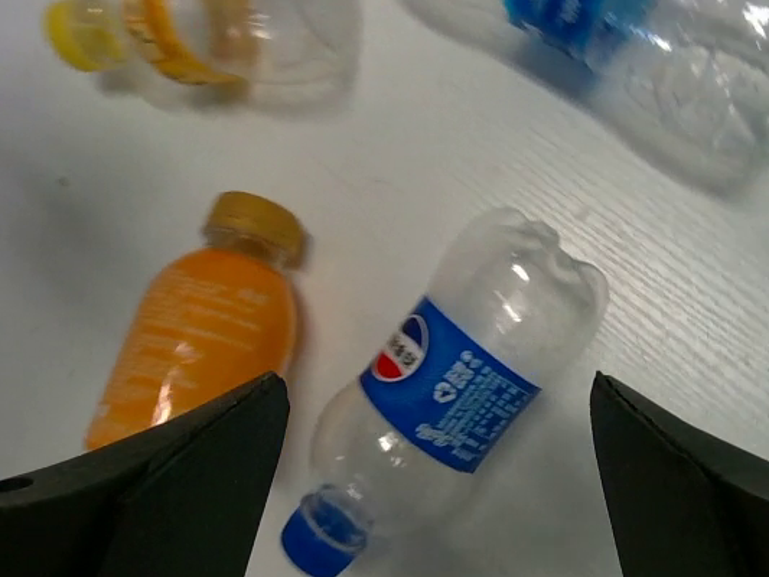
Operator: Would moving the gripper 30 cm in its pointing direction leave it still before the short bottle near (267, 39)? Reply YES or NO.
Robot: NO.
Operator: For the short bottle near (267, 39), what's the left/right correction for the gripper? Answer in a sentence.
Robot: It comes to 9.3 cm to the left.
